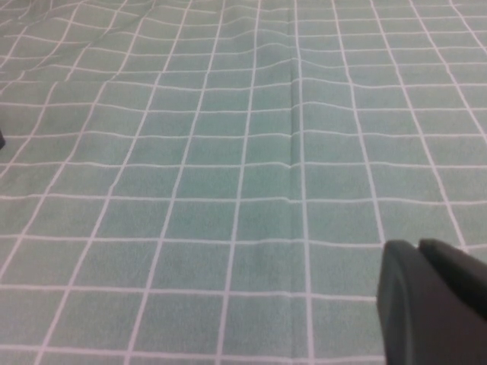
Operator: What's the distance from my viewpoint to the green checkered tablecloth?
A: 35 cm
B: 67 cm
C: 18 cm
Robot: A
